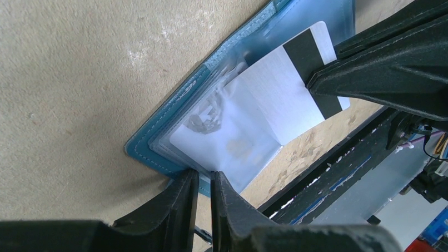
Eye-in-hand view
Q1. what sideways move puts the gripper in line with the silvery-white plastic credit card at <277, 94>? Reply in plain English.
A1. Probably 0.042 m to the right.

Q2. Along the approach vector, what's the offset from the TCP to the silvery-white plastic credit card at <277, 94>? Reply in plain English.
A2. I'd say 0.025 m.

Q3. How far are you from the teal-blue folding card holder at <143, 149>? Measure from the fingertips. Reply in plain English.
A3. Roughly 0.043 m.

